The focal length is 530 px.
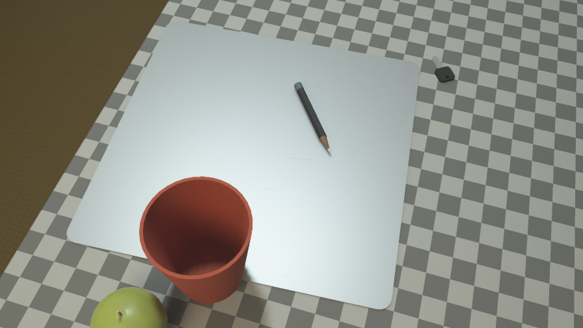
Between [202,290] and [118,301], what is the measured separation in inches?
2.75

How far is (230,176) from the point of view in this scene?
1.893 ft

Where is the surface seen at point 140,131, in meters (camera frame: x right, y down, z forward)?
(-0.171, -0.036, 0.606)

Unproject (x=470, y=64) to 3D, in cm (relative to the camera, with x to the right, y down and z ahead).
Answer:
(22.4, -12.5, 67.2)

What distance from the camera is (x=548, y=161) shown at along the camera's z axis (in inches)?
23.51

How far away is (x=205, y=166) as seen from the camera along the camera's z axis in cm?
58.3

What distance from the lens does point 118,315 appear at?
43.8cm

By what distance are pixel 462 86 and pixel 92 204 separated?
44.8 centimetres

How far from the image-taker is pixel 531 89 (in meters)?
0.65

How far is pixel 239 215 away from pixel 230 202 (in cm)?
1.4

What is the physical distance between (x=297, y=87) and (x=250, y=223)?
0.810 ft

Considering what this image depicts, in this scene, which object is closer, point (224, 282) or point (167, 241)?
point (224, 282)

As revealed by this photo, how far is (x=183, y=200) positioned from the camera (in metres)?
0.47

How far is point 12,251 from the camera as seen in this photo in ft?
4.34

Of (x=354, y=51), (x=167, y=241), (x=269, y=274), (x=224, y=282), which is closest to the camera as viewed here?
(x=224, y=282)

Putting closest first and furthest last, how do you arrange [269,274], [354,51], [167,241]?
[167,241], [269,274], [354,51]

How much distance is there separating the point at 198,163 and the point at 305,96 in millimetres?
147

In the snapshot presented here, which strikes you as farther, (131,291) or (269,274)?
(269,274)

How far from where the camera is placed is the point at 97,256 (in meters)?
0.53

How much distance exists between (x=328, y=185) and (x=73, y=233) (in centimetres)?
26.6

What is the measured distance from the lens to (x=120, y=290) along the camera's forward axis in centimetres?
46.0

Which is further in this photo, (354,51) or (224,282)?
(354,51)

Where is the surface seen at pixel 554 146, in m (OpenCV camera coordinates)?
(0.299, -0.020, 0.609)
